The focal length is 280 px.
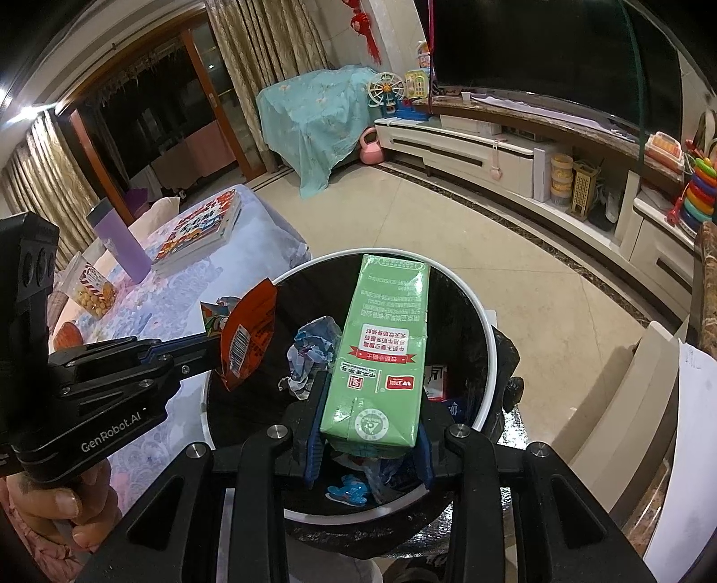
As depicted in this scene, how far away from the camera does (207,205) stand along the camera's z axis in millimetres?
479

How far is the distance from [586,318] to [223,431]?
896mm

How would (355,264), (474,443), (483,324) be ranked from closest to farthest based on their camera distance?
(474,443) → (483,324) → (355,264)

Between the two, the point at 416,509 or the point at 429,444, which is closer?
the point at 429,444

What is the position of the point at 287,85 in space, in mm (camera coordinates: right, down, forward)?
(-636, -1841, 1673)

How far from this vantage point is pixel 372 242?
3.800 ft

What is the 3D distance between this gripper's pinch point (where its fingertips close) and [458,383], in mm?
104

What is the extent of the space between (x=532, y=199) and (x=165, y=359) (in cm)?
116.5

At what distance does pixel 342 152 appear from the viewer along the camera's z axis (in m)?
1.61

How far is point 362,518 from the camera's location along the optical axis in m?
0.10

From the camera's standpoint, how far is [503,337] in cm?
15.4

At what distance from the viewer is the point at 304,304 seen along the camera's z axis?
0.812 feet

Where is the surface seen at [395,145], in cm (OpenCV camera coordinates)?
(19.4, -100.2, 149.4)

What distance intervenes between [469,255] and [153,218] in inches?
81.01

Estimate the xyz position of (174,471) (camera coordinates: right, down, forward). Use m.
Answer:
(-0.052, 0.045, 0.052)

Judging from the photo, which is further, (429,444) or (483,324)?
(483,324)

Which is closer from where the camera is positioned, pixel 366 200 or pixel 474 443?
pixel 474 443

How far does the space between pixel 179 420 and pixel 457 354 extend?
241 millimetres

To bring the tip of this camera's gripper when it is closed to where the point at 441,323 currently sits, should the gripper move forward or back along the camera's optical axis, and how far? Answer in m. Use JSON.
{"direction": "forward", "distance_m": 0.079}

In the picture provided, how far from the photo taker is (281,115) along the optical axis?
5.266 feet

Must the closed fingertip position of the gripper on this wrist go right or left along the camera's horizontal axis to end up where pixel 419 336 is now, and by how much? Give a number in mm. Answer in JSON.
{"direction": "right", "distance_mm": 20}

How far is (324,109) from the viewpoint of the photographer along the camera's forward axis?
4.853ft

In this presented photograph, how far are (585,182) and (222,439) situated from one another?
1126mm

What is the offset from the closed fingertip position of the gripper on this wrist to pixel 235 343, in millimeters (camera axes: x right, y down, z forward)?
(-73, -16, 13)

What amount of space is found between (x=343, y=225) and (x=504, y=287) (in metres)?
0.84

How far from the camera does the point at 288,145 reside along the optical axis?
1704 mm

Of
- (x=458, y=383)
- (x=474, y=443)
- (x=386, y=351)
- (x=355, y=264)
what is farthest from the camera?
(x=355, y=264)
